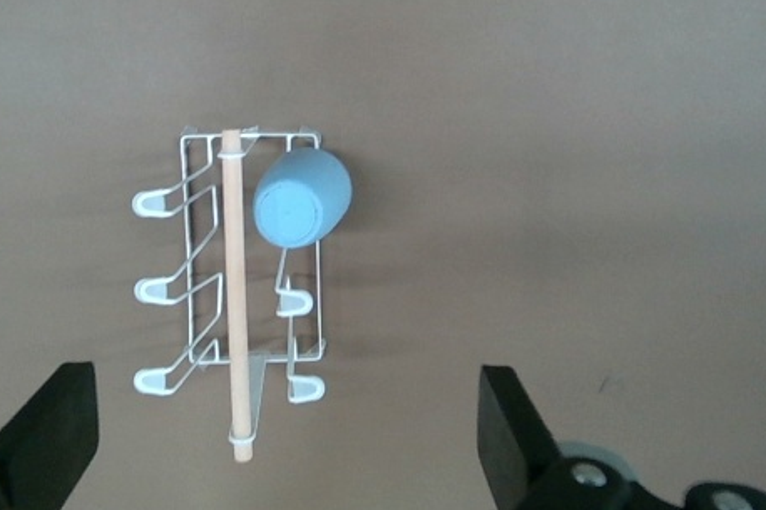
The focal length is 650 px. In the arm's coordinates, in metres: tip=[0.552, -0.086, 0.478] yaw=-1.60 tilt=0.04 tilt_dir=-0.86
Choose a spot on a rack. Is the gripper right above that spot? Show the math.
Rack: pixel (231, 288)
Going straight down, the gripper lands at: (301, 218)
Offset right in the image ≈ -0.052 m
Offset up in the image ≈ -0.049 m
Image right, in the arm's axes = (cos(yaw), sin(yaw)) = (cos(-1.60), sin(-1.60)) = (-0.029, -1.000)
Image up, in the arm's axes = (-sin(yaw), cos(yaw)) = (1.000, -0.029)
Move = offset right × image right + offset up × image up = -0.052 × (-0.029, -1.000) + (-0.049) × (1.000, -0.029) = (-0.047, 0.053) m
New position = tip + move = (0.552, -0.086) + (-0.047, 0.053) = (0.505, -0.033) m
Distance to move = √((-0.047)² + 0.053²) = 0.071 m
Lined up (within 0.02 m)? 0.071 ≥ 0.02, so no
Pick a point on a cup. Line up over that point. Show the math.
Cup: pixel (300, 194)
Going straight down, the gripper lands at: (301, 218)
Offset right in the image ≈ -0.001 m
Offset up in the image ≈ 0.018 m
Image right, in the arm's axes = (cos(yaw), sin(yaw)) = (cos(-1.60), sin(-1.60)) = (-0.029, -1.000)
Image up, in the arm's axes = (-sin(yaw), cos(yaw)) = (1.000, -0.029)
Move = offset right × image right + offset up × image up = -0.001 × (-0.029, -1.000) + 0.018 × (1.000, -0.029) = (0.018, 0.000) m
New position = tip + move = (0.552, -0.086) + (0.018, 0.000) = (0.570, -0.086) m
Distance to move = √(0.018² + 0.000²) = 0.018 m
Lined up before moving (within 0.02 m)? 0.018 < 0.02, so yes
